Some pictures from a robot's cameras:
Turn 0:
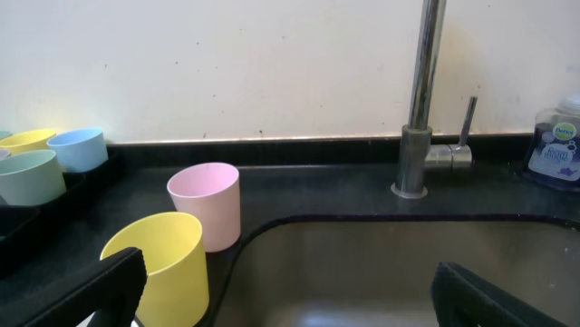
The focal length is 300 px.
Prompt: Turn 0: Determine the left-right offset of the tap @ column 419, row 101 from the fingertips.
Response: right 13.7 centimetres

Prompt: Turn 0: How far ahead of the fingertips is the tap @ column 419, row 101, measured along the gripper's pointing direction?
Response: approx. 28.1 centimetres

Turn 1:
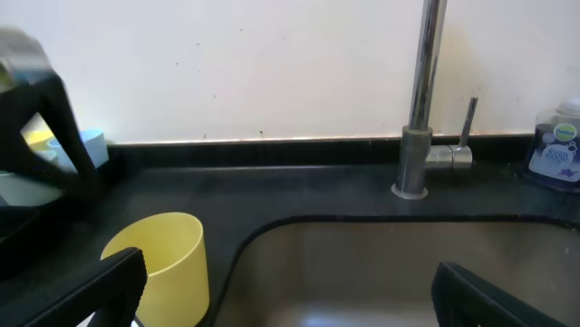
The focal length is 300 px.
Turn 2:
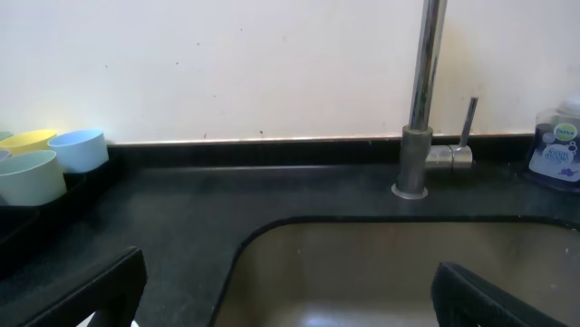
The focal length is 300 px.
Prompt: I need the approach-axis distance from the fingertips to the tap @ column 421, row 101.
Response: approx. 28.1 centimetres

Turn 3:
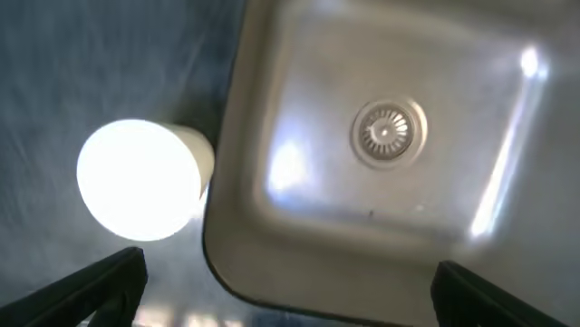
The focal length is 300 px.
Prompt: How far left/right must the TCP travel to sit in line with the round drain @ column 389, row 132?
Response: right 8.4 centimetres

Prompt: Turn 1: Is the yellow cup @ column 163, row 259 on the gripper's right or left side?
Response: left

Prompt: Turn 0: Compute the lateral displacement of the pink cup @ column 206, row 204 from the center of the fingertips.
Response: left 9.4 centimetres

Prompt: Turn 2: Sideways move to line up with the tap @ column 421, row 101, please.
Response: right 13.9 centimetres

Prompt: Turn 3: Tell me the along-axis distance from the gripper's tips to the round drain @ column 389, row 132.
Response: approx. 19.9 centimetres

